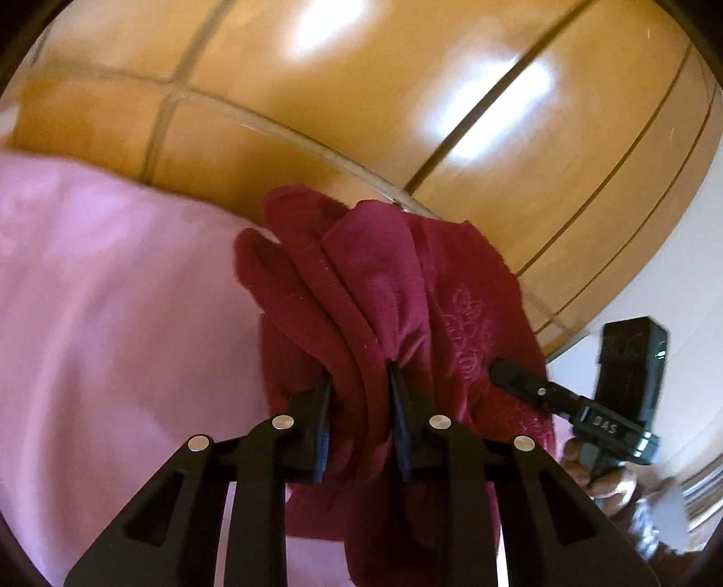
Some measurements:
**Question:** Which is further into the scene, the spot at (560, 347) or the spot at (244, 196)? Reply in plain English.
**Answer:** My answer is the spot at (560, 347).

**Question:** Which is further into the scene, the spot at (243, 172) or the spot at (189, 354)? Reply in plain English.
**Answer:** My answer is the spot at (243, 172).

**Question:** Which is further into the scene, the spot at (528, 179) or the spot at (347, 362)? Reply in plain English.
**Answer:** My answer is the spot at (528, 179).

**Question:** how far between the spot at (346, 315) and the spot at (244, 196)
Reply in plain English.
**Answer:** Looks like 35.6 cm.

